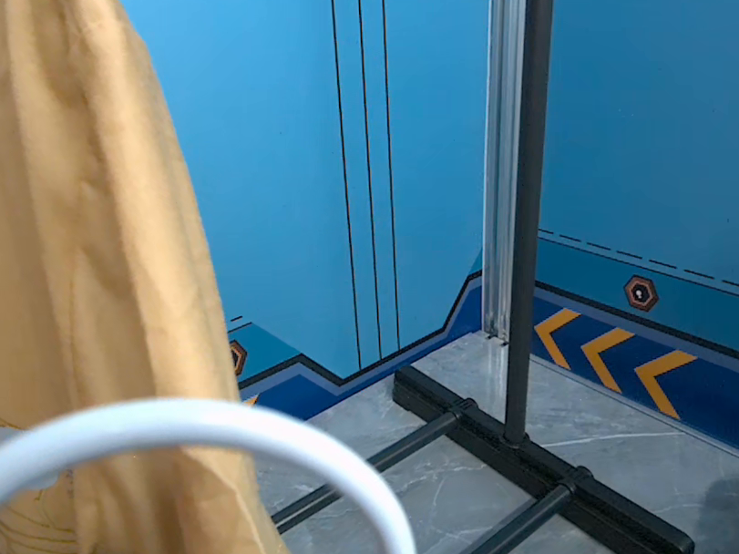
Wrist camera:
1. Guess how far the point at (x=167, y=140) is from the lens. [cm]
15.1 cm.
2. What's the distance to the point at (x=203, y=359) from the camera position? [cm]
That's 14.6 cm.
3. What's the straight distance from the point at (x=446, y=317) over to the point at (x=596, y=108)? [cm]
approx 34.7 cm
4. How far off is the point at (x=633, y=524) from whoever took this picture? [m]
It's roughly 0.549 m from the lens.
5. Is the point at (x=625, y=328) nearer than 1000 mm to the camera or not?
yes
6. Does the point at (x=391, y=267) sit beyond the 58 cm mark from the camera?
yes
